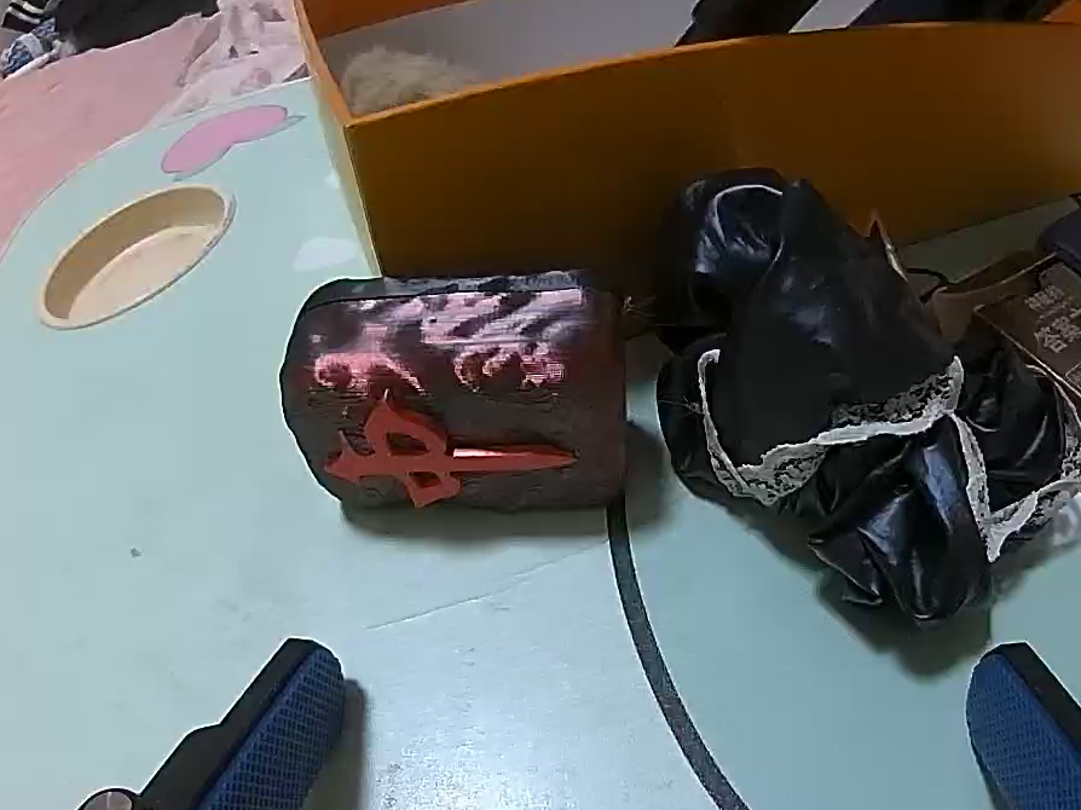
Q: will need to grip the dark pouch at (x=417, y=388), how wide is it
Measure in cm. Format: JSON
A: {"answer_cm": 3.8}
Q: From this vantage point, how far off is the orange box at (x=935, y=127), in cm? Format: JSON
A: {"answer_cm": 15.7}
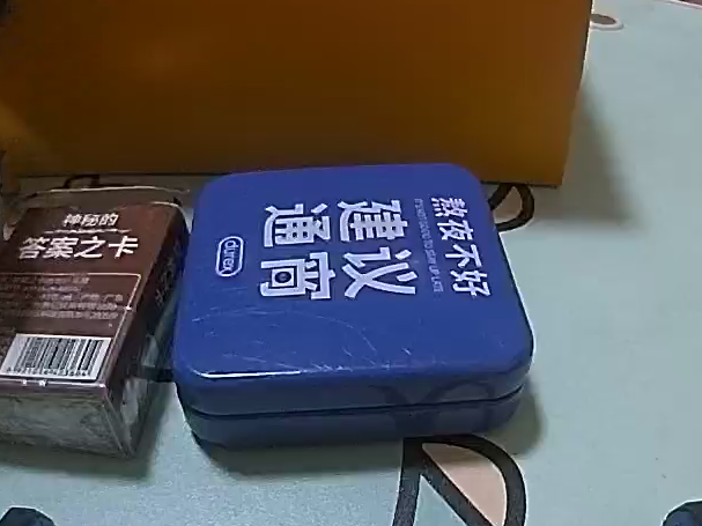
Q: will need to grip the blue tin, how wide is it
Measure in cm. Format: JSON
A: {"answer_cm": 6.2}
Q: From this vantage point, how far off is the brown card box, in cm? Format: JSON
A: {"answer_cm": 12.4}
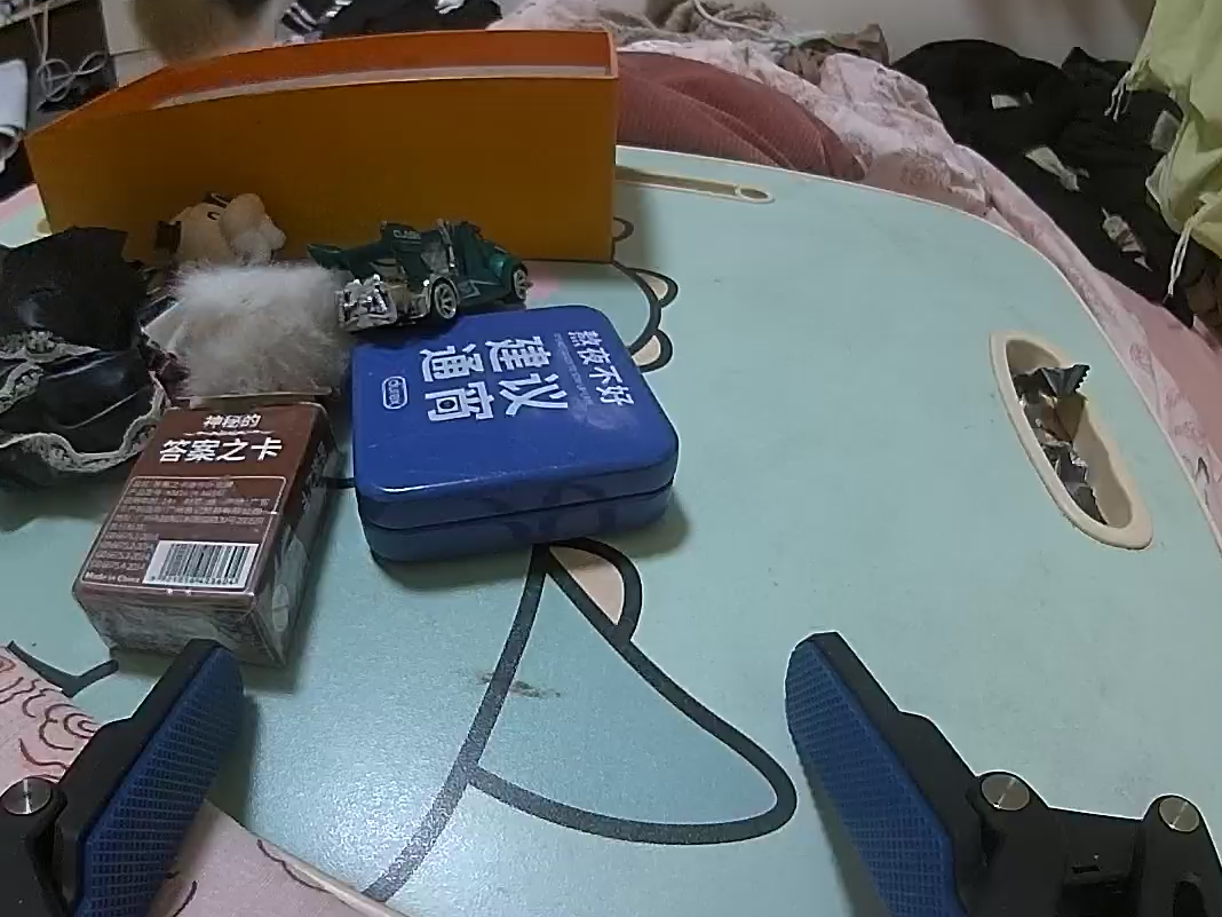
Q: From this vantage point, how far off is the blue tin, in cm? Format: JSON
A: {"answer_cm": 14.0}
